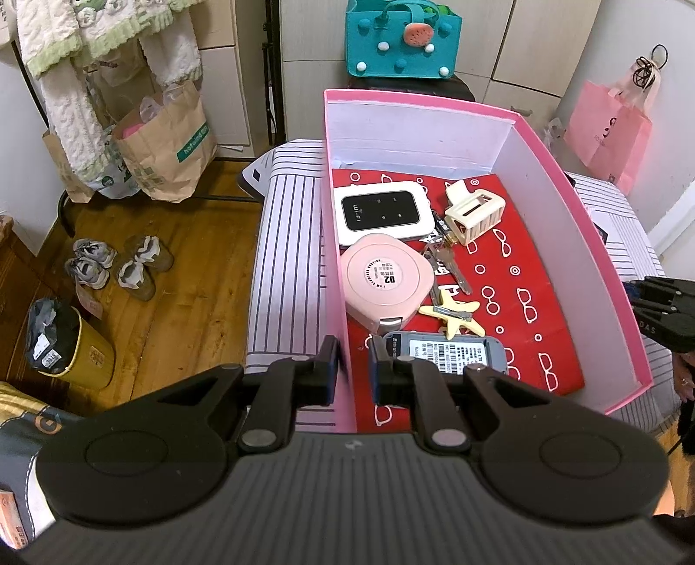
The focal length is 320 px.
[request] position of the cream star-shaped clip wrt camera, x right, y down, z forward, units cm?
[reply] (8.2, 3.4, 24.6)
